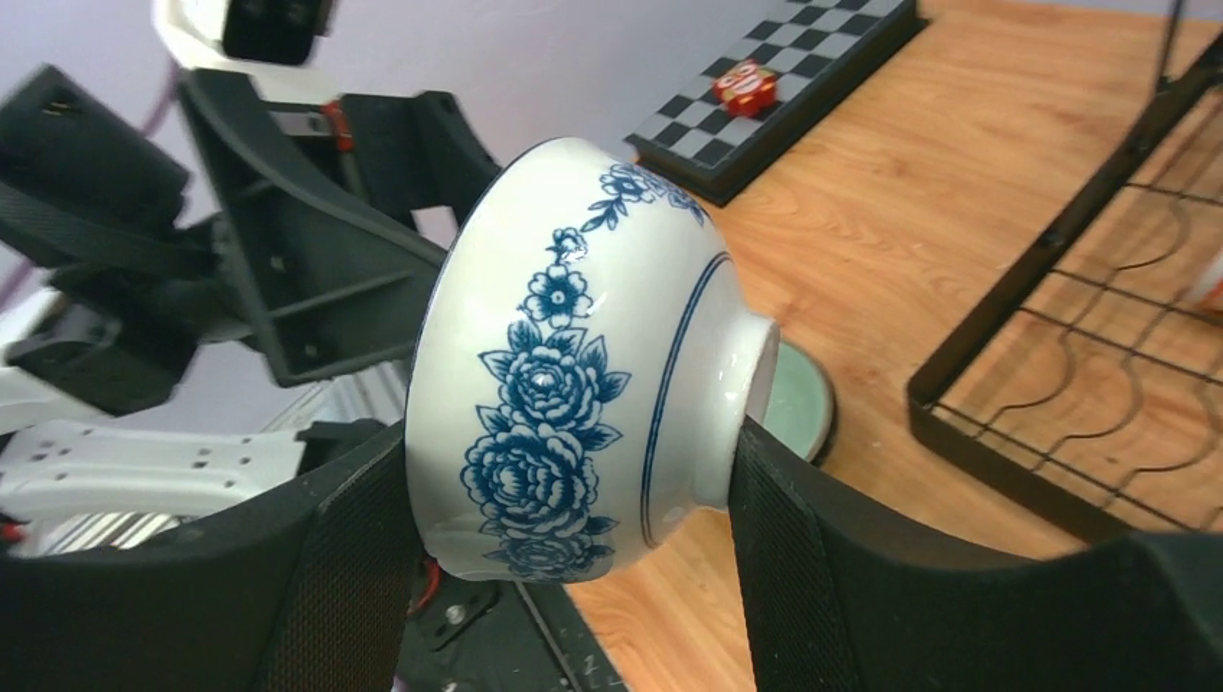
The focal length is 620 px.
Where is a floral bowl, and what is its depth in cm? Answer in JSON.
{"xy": [596, 361], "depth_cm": 11.1}
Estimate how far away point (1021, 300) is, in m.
0.411
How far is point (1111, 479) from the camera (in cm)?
35.7
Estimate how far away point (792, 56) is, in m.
0.672
